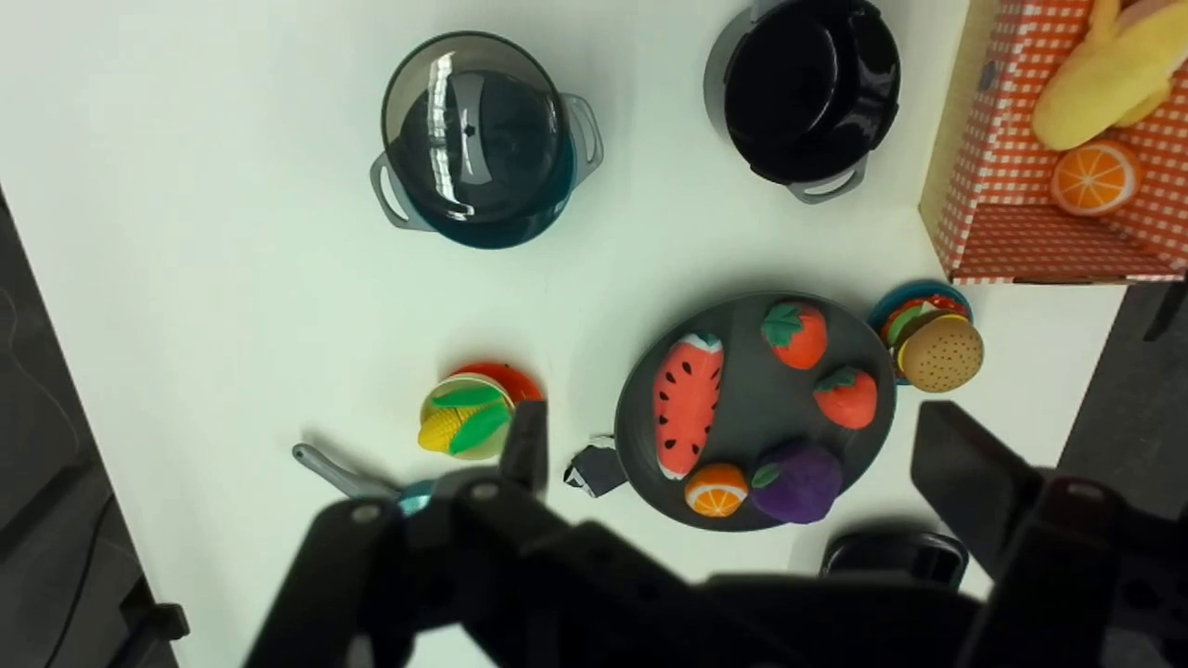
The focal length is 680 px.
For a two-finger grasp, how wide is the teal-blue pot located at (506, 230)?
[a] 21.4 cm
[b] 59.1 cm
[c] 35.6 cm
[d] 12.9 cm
[d]
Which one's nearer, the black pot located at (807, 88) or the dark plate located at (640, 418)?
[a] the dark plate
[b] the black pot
[b]
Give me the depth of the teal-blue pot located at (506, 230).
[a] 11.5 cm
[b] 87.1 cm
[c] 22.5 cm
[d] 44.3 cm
[d]
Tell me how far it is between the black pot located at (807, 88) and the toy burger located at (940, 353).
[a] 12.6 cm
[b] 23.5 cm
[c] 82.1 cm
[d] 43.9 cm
[b]
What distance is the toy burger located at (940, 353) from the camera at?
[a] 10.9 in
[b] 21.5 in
[b]
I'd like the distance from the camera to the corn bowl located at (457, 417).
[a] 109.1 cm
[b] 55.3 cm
[b]
